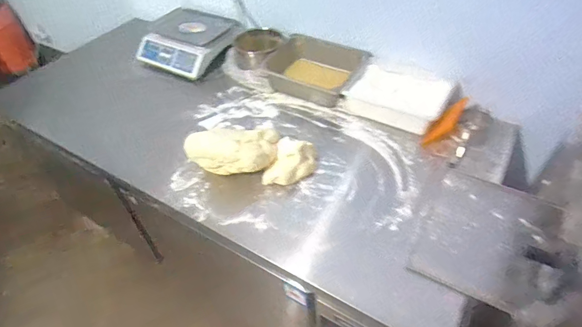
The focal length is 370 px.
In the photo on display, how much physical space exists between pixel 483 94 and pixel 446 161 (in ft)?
0.91

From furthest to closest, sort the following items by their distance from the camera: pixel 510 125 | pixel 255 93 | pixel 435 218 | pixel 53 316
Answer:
pixel 53 316, pixel 255 93, pixel 510 125, pixel 435 218

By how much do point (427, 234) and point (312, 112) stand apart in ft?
1.89

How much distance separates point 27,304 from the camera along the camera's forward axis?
5.403 feet

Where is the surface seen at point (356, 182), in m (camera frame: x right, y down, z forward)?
(0.185, 0.055, 1.033)

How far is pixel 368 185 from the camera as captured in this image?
102.7 centimetres

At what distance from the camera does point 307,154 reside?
41.59 inches

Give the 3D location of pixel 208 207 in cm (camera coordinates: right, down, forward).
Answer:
(-22.8, 12.3, 101.0)

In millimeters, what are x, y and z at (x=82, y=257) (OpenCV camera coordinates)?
(-1036, 469, 1819)

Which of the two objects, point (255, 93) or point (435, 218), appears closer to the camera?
point (435, 218)

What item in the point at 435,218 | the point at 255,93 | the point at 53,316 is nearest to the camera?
the point at 435,218

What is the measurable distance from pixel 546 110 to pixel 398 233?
20.81 inches

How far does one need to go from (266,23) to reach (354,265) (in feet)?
3.49

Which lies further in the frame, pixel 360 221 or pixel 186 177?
pixel 186 177

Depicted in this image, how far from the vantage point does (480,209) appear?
3.094ft

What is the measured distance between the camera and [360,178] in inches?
41.02

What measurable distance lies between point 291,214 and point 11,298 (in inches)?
59.99

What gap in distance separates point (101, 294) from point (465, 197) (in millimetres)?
1658

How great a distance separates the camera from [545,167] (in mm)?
1082

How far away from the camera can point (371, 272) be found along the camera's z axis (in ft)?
2.80

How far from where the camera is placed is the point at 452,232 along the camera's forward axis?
89.3 cm

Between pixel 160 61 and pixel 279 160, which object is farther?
pixel 160 61

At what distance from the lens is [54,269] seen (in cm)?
177.4
